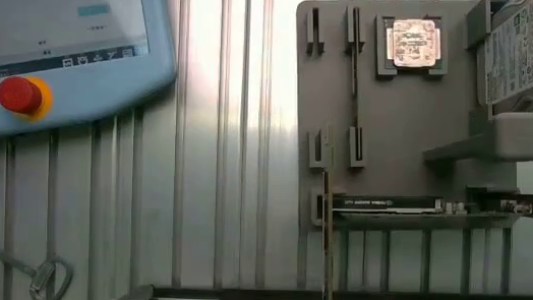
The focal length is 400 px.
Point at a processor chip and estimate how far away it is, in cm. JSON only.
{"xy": [417, 49], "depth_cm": 36.2}
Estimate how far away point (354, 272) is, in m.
0.383
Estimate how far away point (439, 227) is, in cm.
38.5
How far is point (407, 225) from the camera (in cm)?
38.2
